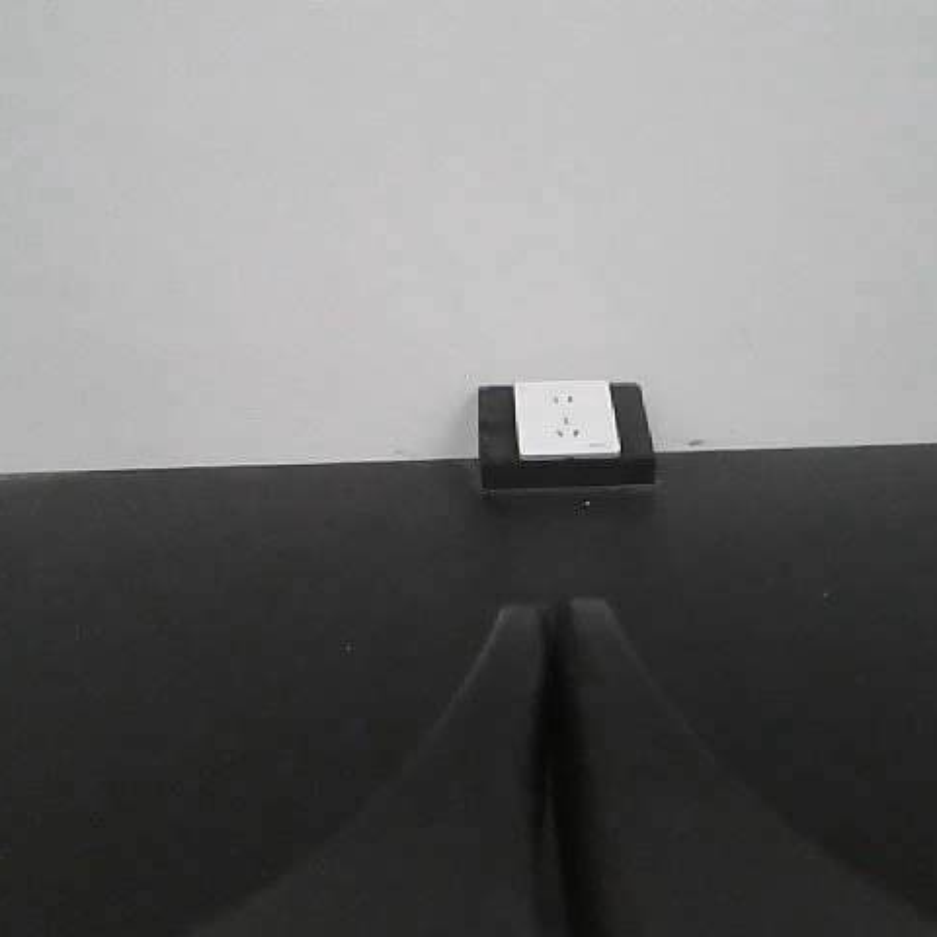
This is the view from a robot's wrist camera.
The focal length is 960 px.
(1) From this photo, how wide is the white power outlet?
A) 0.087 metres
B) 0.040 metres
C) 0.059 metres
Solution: A
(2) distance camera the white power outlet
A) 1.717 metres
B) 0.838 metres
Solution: B
